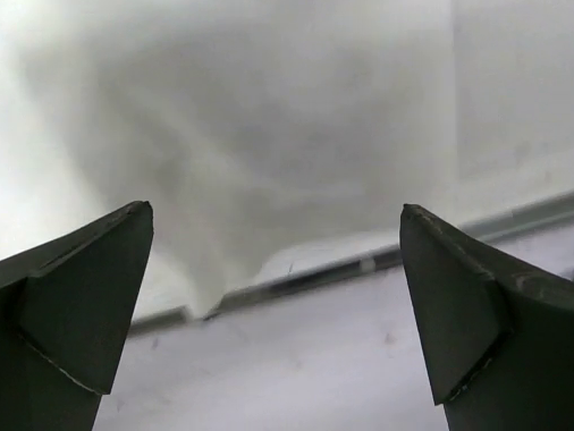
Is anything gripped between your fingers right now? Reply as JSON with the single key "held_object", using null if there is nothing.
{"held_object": null}

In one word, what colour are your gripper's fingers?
Black

How far are the fingers' ends from the white cloth at pixel (x=254, y=57)? Give it in millimeters. No need to be exact. Spell it out.
fifty-five millimetres

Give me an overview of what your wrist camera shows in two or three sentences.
Two dark gripper fingers reach in from the left and right sides, spread apart. Beyond them is a pale, blurry sheet of white or light grey material with soft shadows, possibly cloth. A grey strip runs at a slant across the lower part of the view, with another pale surface below it.

